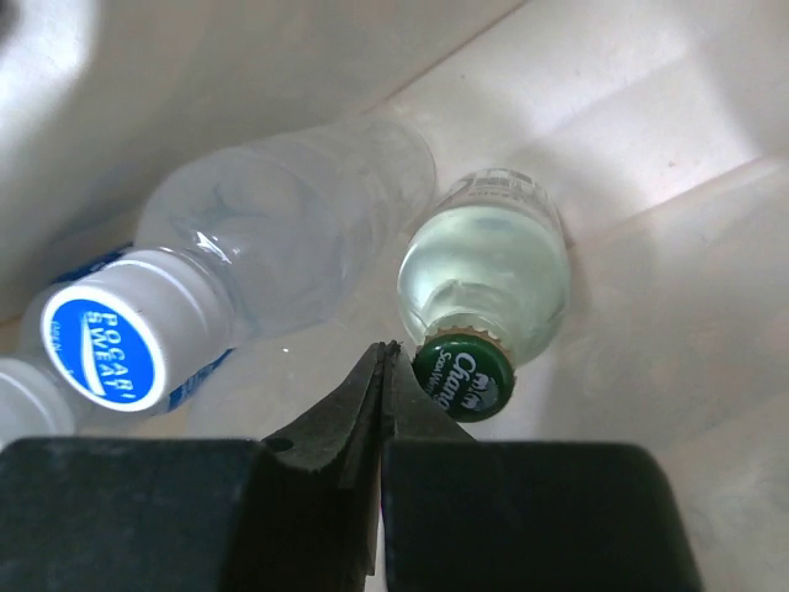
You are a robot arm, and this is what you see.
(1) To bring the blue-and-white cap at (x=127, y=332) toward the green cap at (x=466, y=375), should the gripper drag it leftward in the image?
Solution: no
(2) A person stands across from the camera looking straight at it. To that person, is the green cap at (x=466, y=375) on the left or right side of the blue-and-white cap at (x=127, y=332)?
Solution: left
